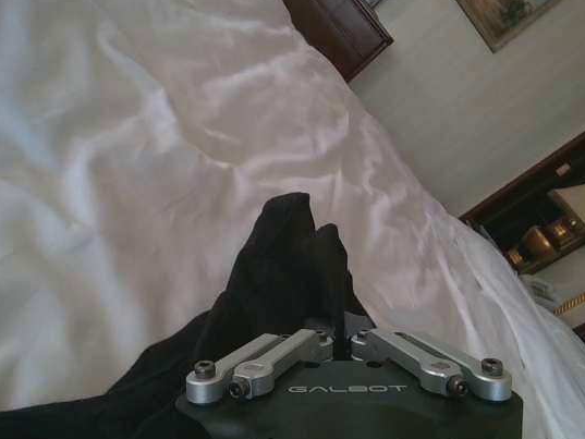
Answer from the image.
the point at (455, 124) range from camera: 3.39 meters.
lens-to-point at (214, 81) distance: 0.55 meters.
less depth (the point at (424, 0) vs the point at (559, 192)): The point at (559, 192).
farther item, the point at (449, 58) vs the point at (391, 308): The point at (449, 58).
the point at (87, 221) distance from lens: 0.25 meters.
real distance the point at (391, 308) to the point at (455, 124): 3.22 meters.
